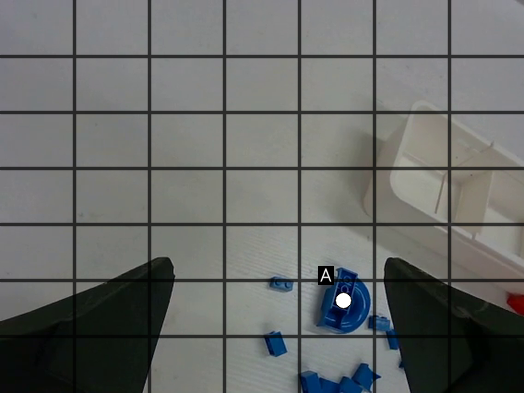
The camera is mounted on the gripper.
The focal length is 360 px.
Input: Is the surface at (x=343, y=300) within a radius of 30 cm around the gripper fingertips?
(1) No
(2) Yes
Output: 2
